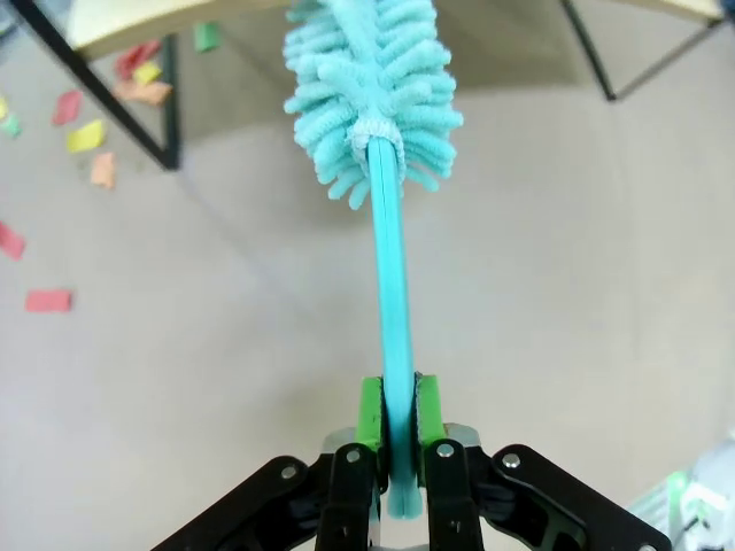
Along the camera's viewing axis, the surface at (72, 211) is 27 centimetres out.
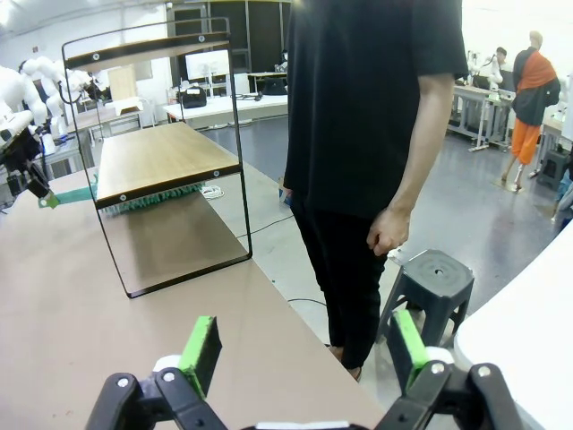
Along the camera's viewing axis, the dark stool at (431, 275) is 109 centimetres out.
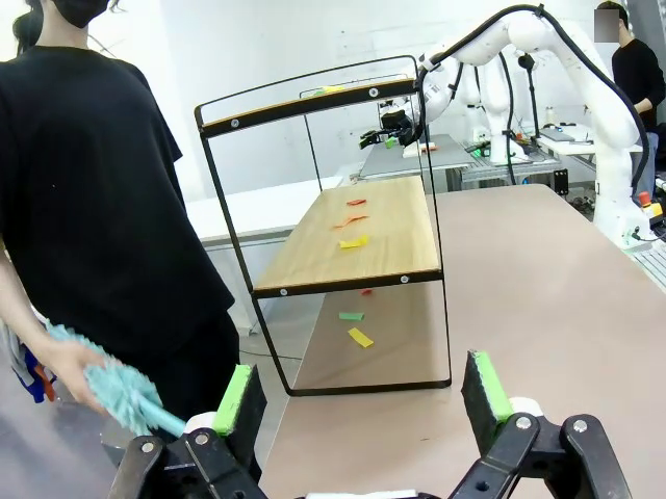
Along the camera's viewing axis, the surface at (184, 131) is 226 centimetres out.
